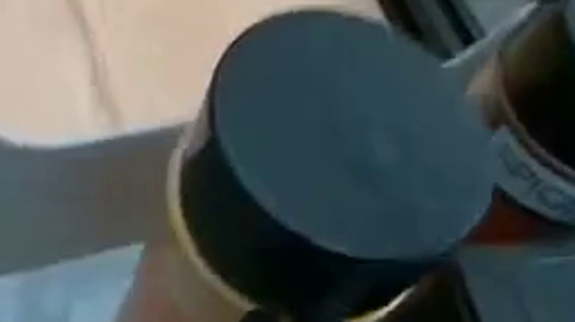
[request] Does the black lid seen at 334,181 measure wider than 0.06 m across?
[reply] No
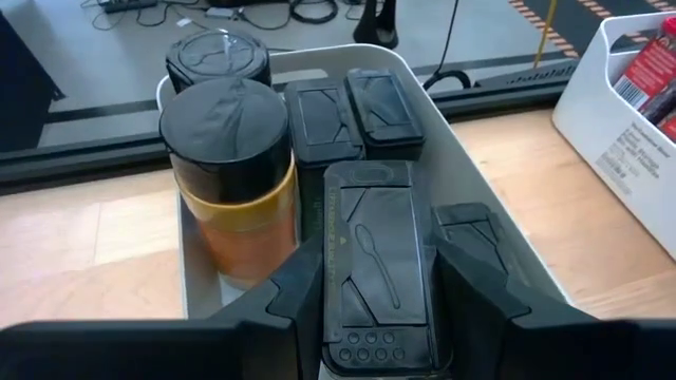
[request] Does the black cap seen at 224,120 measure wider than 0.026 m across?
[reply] Yes
